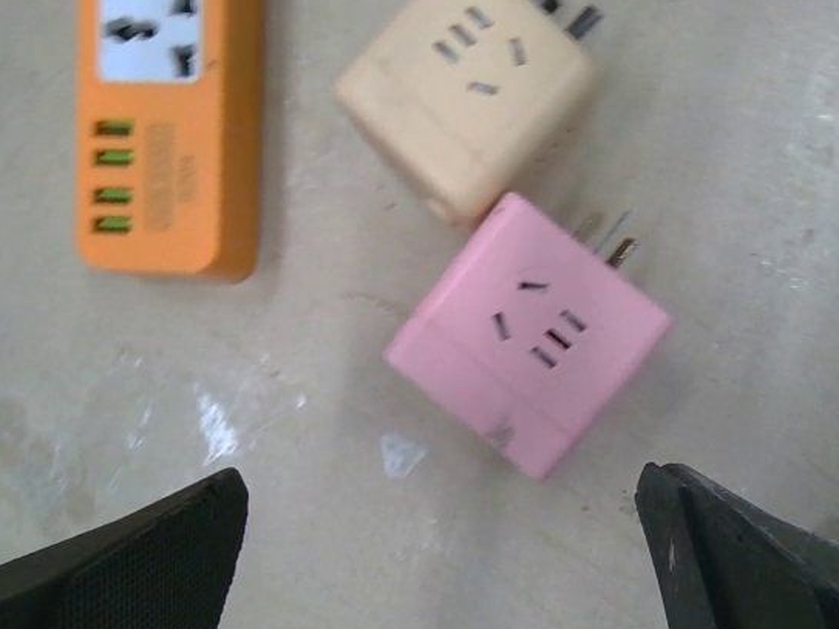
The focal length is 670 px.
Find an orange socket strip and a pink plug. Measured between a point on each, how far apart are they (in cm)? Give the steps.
Orange socket strip: pixel (169, 110), depth ≈ 21.3 cm
Pink plug: pixel (532, 333), depth ≈ 18.3 cm
Offset in the image plane ≈ 13.7 cm
Depth offset = 21.3 − 18.3 = 3.0 cm
Straight-line distance = √(offset in the image plane² + depth offset²) = √(13.7² + 3.0²) = 14.0 cm
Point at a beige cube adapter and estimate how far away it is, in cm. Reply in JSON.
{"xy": [459, 93], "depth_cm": 18.2}
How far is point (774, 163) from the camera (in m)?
0.235
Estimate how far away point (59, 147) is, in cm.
24.8
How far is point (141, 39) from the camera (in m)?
0.213
